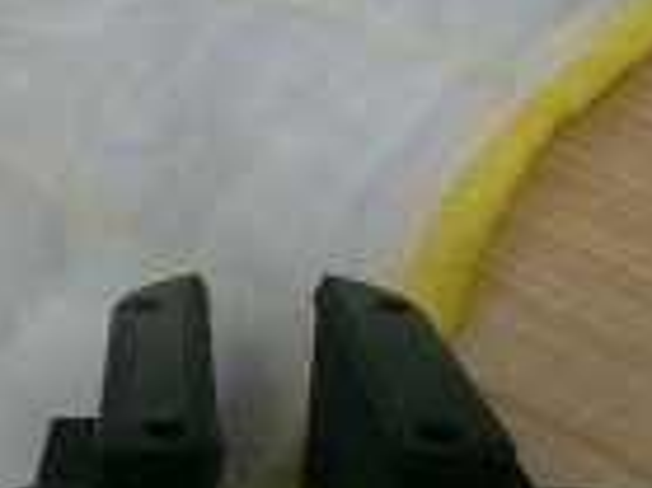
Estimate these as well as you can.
Depth of the point at <260, 72> from the viewer, in cm? Tell me briefly.
=> Somewhere near 14.3 centimeters.
From this vantage point, how far off is the point at <537, 157>, in cm? Answer in a sentence.
=> The point at <537, 157> sits about 14.0 centimeters away.
I want to know how far the point at <86, 236> is from the point at <537, 157>. In cm, please. Answer in a sentence.
=> They're about 6.0 centimeters apart.
distance camera the point at <358, 30>
In cm, please. Answer in a sentence.
=> The depth is 15.0 centimeters.
Range to the point at <579, 152>, in cm? Tell me briefly.
=> Around 14.2 centimeters.
